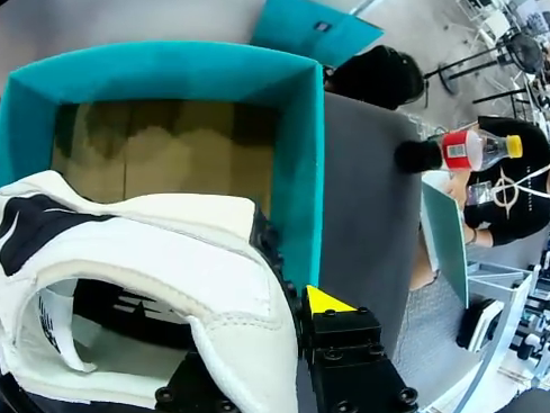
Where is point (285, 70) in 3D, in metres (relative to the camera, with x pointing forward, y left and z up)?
(0.216, -0.009, 0.140)

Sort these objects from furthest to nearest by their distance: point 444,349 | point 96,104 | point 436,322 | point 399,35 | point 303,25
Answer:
point 444,349
point 436,322
point 399,35
point 303,25
point 96,104

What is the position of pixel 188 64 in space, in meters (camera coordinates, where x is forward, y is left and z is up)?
(0.199, 0.091, 0.144)

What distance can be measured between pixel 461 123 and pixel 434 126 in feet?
1.74

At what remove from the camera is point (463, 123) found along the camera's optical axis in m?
1.62

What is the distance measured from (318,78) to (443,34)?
2.81 meters

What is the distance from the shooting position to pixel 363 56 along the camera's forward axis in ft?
3.03

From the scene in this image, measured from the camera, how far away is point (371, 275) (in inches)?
15.78

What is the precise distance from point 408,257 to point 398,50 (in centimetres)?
173.0

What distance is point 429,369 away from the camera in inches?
67.01

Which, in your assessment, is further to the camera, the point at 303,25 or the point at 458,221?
the point at 303,25

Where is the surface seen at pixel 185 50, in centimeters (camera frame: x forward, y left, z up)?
(17.3, 8.6, 14.3)

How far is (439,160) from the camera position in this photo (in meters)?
0.31

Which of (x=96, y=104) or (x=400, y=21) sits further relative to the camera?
(x=400, y=21)

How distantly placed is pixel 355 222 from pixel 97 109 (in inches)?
17.70

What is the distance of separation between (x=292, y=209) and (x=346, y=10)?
0.72 metres

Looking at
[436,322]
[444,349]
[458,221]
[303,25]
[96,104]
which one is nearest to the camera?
[96,104]

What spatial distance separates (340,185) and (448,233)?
15.53 inches

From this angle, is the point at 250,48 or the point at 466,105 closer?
the point at 250,48

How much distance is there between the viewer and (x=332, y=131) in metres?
0.36

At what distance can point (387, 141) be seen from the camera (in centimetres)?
39.5

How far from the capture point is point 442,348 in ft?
5.66

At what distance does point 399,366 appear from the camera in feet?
5.04
